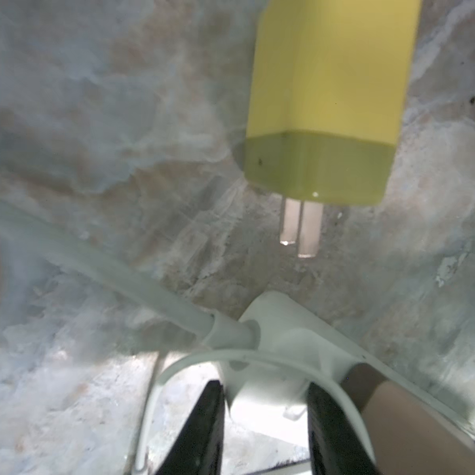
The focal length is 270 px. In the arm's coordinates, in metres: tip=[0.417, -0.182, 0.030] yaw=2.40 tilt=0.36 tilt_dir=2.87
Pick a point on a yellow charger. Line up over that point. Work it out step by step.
Yellow charger: at (327, 103)
Going straight down, the gripper lands at: (247, 353)
Error right in the picture: about 0.007 m
Error up in the picture: about 0.085 m
Picture right, in the arm's axes = (cos(yaw), sin(yaw)) = (cos(2.40), sin(2.40)) = (-0.737, 0.675)
Picture up, in the arm's axes = (-sin(yaw), cos(yaw)) = (-0.675, -0.737)
Move = error right * picture right + error up * picture up = 0.007 * (-0.737, 0.675) + 0.085 * (-0.675, -0.737) = (-0.063, -0.058) m
New position = tip + move = (0.417, -0.182) + (-0.063, -0.058) = (0.354, -0.240) m
Length of the move = sqrt((-0.063)^2 + (-0.058)^2) = 0.086 m
Lined up before the move (within 0.02 m)? 0.086 >= 0.02, so no
